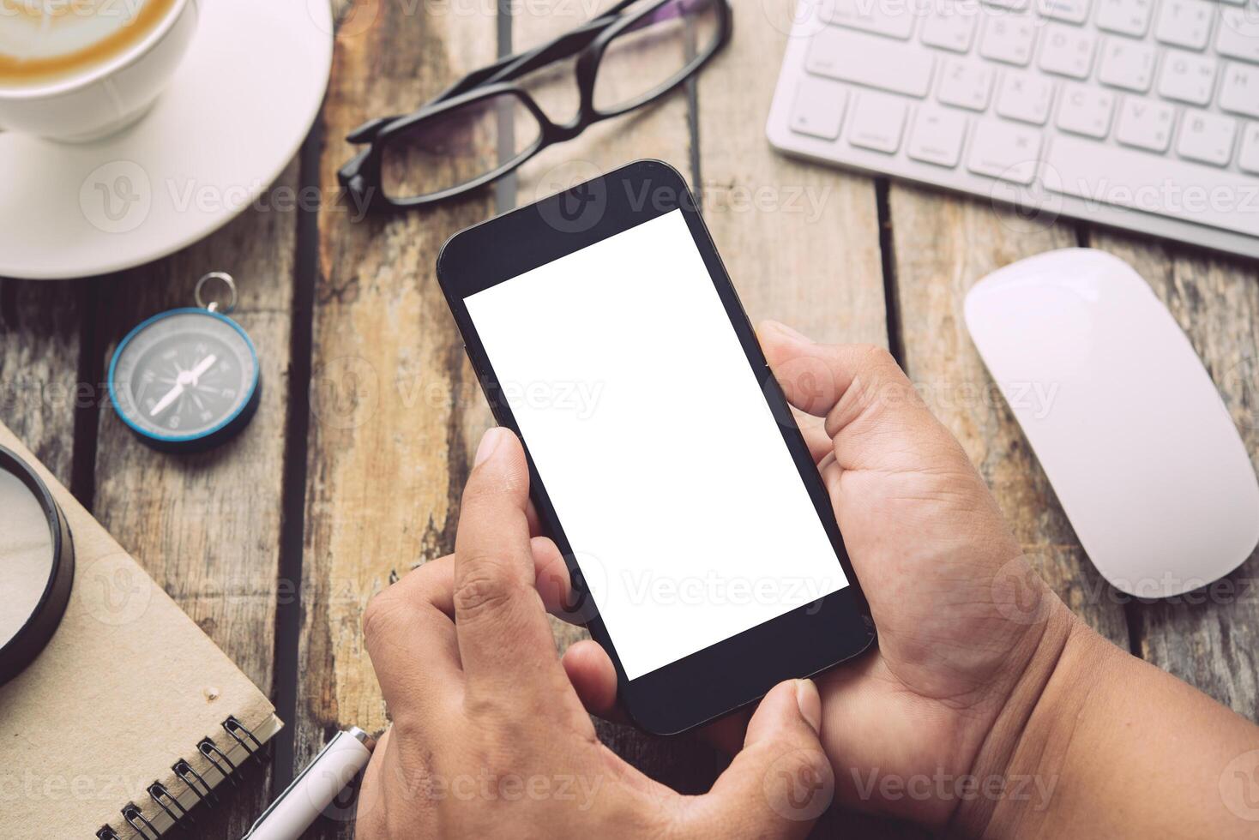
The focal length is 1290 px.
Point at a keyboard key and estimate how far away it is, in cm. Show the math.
Pixel: (870, 62)
Edge pixels: (809, 48), (930, 75)
Size in the image = sqrt((930 - 809)**2 + (75 - 48)**2) = 124 px
Actual size ~ 3.7 cm
Depth = focal length * actual size / size in the image = 1290 * 3.7 / 124 = 38.5 cm
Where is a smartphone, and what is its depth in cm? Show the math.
Pixel: (659, 447)
Edge pixels: (548, 200), (764, 688)
Size in the image = sqrt((764 - 548)**2 + (688 - 200)**2) = 534 px
Actual size ~ 14.3 cm
Depth = focal length * actual size / size in the image = 1290 * 14.3 / 534 = 34.5 cm
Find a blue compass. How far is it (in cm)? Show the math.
Pixel: (186, 375)
Edge pixels: (147, 443), (234, 283)
Size in the image = sqrt((234 - 147)**2 + (443 - 283)**2) = 182 px
Actual size ~ 5.3 cm
Depth = focal length * actual size / size in the image = 1290 * 5.3 / 182 = 37.6 cm
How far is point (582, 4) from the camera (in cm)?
41.1
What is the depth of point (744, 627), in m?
0.34
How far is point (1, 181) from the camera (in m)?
0.36
